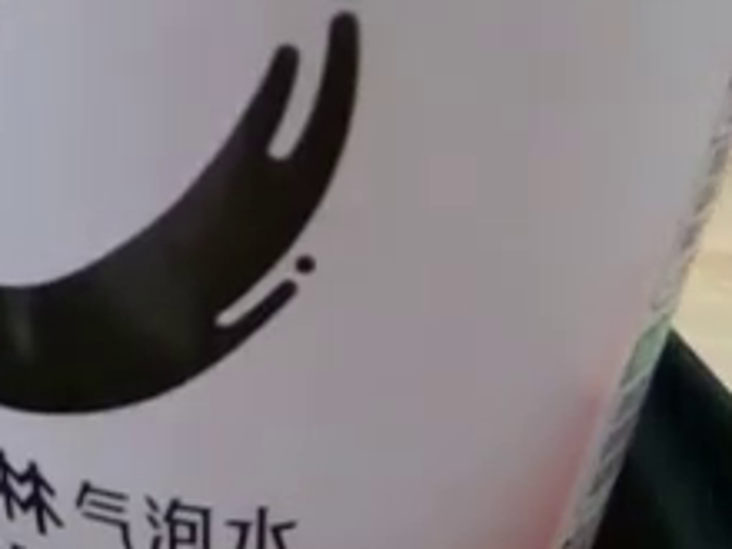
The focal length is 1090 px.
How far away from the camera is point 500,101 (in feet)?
0.191

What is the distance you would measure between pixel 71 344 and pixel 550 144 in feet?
0.096

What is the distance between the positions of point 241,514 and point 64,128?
27mm

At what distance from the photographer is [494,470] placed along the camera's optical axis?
0.235ft

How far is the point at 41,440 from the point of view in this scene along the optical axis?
0.067 m

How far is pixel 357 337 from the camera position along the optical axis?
6.3 centimetres

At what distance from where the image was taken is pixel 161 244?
59 millimetres

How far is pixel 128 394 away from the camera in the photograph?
0.209 ft

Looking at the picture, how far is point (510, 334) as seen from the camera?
0.217ft

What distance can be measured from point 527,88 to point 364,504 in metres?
0.027

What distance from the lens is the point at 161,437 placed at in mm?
65

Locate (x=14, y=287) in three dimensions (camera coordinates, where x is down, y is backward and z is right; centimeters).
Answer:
(0.1, -6.2, -2.1)

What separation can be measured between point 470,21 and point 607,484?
4.1 cm

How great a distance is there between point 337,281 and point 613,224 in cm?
1.6

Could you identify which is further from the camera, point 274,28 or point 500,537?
point 500,537

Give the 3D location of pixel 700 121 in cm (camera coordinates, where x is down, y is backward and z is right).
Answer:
(-0.9, -6.5, 1.8)

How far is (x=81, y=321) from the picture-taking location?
0.062 meters

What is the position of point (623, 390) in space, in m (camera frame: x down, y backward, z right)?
(0.008, -0.077, 0.016)
